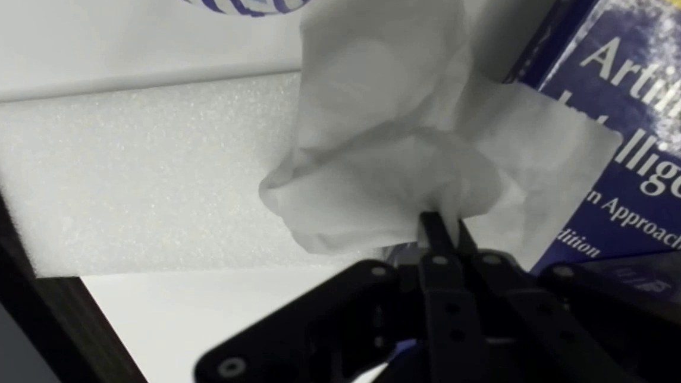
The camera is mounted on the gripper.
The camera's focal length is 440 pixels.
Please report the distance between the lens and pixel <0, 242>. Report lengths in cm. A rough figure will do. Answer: approx. 137 centimeters
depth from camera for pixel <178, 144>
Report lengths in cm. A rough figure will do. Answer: approx. 26 centimeters
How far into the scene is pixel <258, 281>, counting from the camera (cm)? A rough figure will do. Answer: approx. 30 centimeters
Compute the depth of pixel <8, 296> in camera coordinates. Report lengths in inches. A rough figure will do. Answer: approx. 53 inches
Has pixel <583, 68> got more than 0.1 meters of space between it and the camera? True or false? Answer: true
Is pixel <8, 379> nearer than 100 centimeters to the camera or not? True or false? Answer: false
